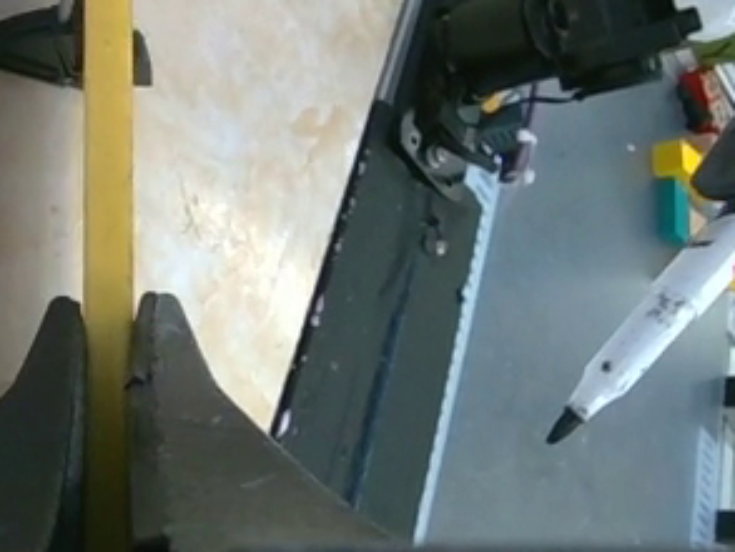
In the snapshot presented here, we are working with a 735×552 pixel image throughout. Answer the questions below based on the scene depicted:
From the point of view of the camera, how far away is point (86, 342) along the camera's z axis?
117 mm

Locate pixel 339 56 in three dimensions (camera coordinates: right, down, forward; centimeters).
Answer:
(-1.6, -12.2, 60.9)

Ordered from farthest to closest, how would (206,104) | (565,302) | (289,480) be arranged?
1. (565,302)
2. (206,104)
3. (289,480)

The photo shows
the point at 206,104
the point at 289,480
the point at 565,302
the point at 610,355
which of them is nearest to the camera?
the point at 289,480

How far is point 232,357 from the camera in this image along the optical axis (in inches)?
19.87

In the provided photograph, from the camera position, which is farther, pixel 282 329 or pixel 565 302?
pixel 565 302

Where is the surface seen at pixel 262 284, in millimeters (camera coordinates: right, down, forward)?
(-52, 4, 528)

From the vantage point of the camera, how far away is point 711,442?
0.99 meters

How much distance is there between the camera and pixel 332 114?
596mm

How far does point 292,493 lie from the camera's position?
85 mm

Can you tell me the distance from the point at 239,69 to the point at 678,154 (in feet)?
1.77

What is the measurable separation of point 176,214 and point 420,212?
8.04 inches

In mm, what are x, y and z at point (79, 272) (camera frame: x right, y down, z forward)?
(-116, -1, 427)

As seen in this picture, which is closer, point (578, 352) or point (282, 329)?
point (282, 329)

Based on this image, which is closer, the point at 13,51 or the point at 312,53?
the point at 13,51

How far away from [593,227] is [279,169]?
1.215 feet

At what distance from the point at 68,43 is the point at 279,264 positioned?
168 millimetres

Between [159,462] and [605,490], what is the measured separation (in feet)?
2.47

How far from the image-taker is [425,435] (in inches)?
24.58

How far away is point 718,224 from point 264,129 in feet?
1.14

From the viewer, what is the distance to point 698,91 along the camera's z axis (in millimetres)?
1057

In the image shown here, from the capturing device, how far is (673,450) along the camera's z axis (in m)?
0.92

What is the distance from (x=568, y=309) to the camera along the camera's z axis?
80.0 centimetres
